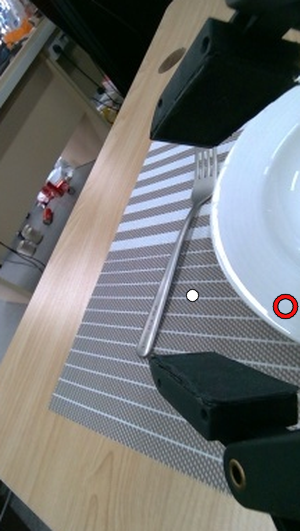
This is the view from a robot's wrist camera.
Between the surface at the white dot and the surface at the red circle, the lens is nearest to the surface at the red circle.
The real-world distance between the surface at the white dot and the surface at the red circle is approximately 86 millimeters.
